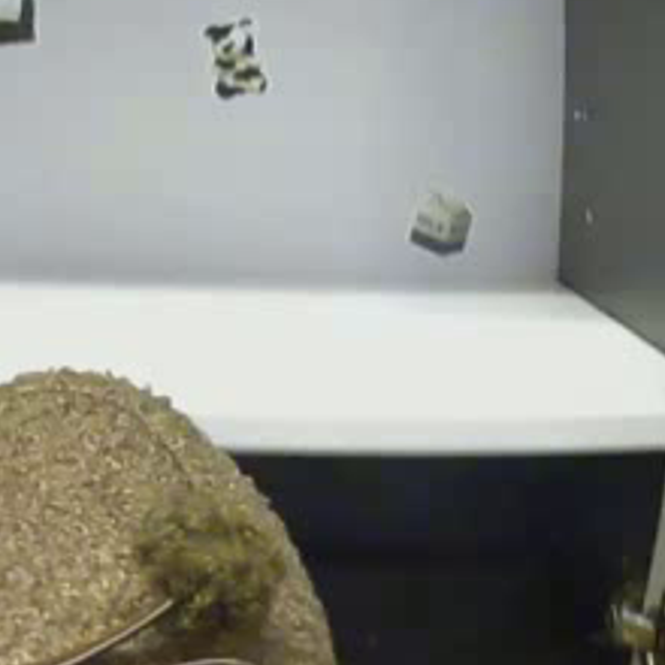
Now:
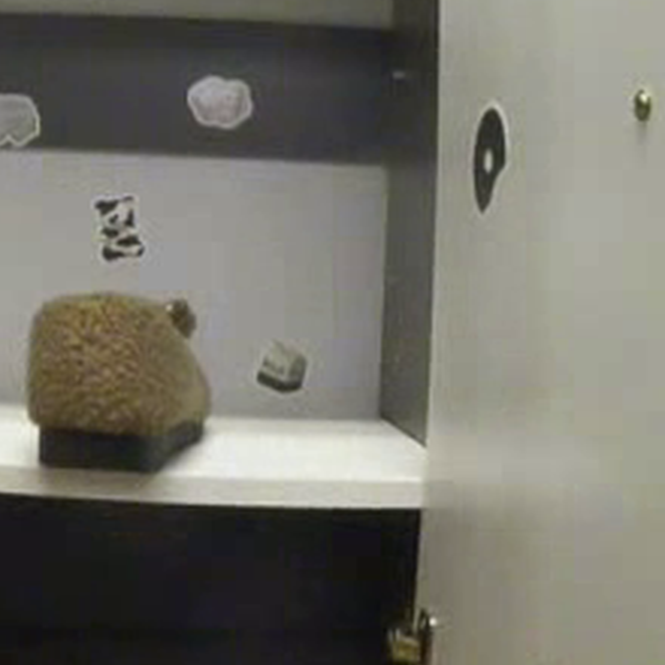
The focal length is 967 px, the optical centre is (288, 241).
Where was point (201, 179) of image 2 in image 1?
out of view
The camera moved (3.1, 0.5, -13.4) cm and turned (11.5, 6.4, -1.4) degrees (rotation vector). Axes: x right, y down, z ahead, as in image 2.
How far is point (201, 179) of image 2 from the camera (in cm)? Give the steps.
In image 1: out of view, so can't triangulate
Estimated depth ≈ 74.3 cm
